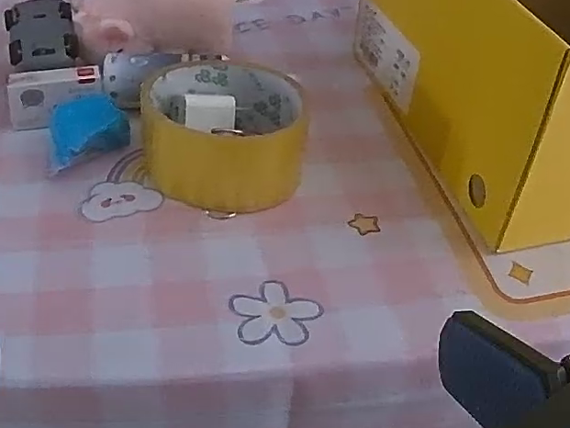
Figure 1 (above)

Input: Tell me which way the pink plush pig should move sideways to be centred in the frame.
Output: Right
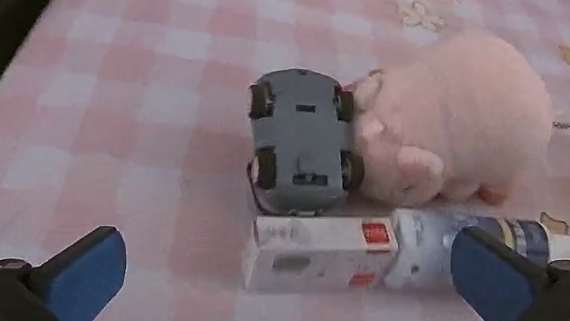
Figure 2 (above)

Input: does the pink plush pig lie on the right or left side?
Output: Right
